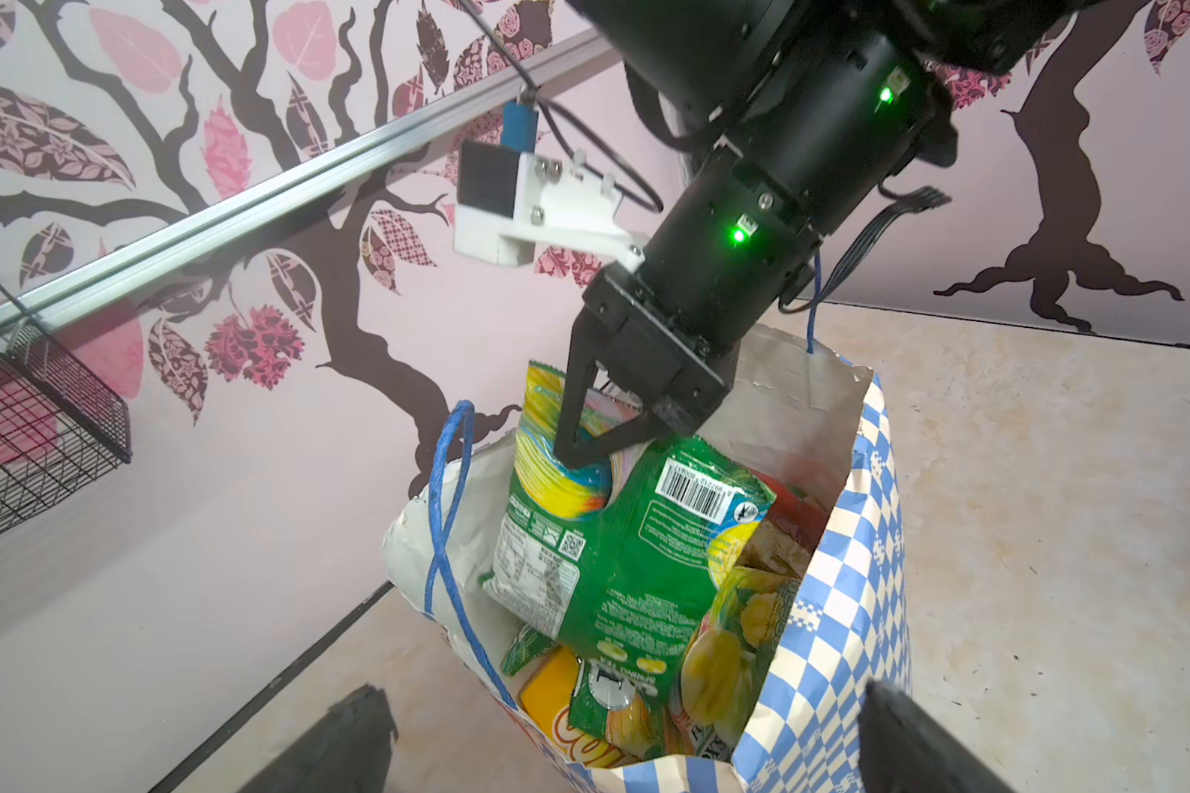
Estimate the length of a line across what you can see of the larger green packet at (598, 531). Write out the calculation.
Actual size ≈ 12.3 cm
Edge pixels: (511, 485), (716, 593)
Size in pixels = √((716 − 511)² + (593 − 485)²) = 232 px
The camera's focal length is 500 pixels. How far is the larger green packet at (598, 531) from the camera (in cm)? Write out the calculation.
Distance from the camera = focal length × actual size / size in pixels = 500 × 12.3 / 232 = 26.5 cm
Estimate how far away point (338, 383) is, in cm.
59.8
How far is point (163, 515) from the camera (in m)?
0.510
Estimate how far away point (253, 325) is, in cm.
52.6
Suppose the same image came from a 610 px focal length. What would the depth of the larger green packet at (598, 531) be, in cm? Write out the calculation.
Distance from the camera = focal length × actual size / size in pixels = 610 × 12.3 / 232 = 32.3 cm
